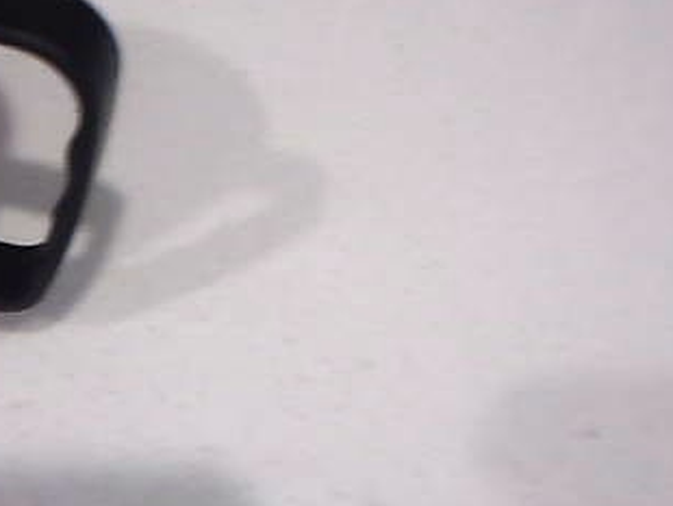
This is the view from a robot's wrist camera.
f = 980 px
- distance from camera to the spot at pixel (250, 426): 232 millimeters
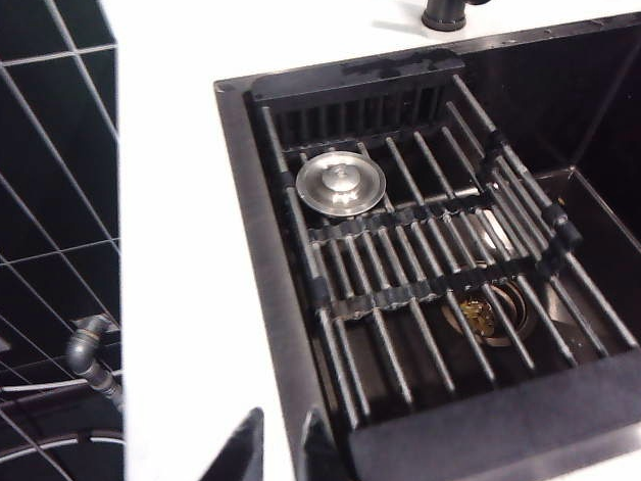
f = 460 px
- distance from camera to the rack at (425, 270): 408 millimeters
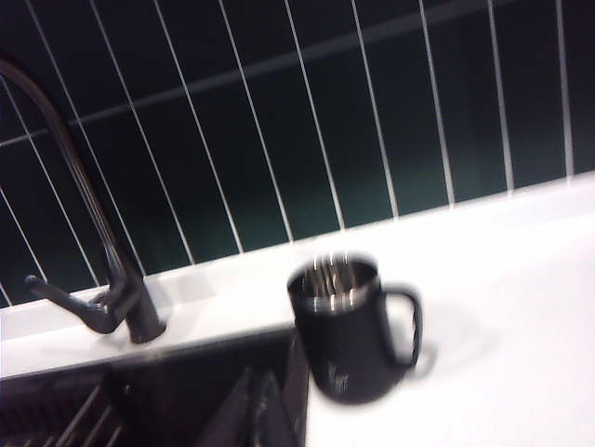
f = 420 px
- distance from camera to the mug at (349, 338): 346 millimeters
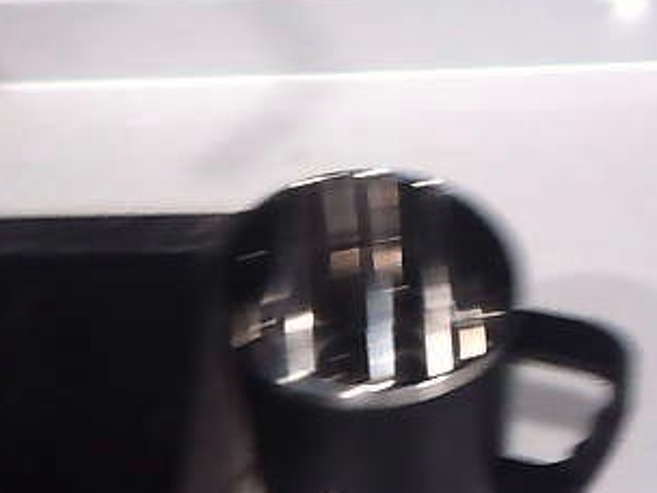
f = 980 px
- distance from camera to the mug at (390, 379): 246 millimeters
